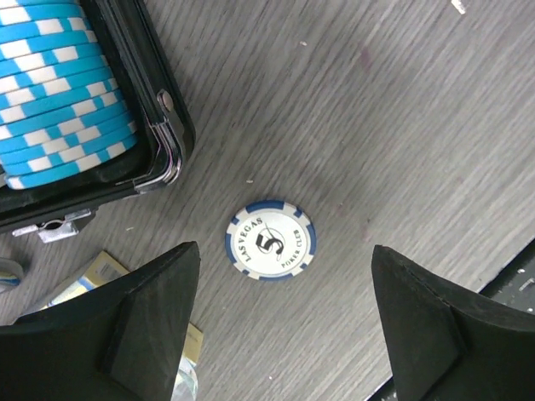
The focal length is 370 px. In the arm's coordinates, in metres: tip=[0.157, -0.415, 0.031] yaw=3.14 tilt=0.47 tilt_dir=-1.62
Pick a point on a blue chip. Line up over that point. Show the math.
Blue chip: at (43, 163)
Going straight down, the gripper lands at: (282, 237)
Gap right in the image: about -0.063 m
Gap up in the image: about 0.048 m
Image right, in the arm's axes = (cos(yaw), sin(yaw)) = (cos(3.14), sin(3.14)) = (-1.000, 0.002)
Image up, in the arm's axes = (-sin(yaw), cos(yaw)) = (-0.002, -1.000)
Move = gap right * image right + gap up * image up = -0.063 * (-1.000, 0.002) + 0.048 * (-0.002, -1.000) = (0.063, -0.048) m
Target = tip + move = (0.157, -0.415) + (0.063, -0.048) = (0.220, -0.463) m
Distance to move = sqrt(0.063^2 + (-0.048)^2) = 0.079 m
Lined up before moving (within 0.02 m)? 0.079 >= 0.02, so no
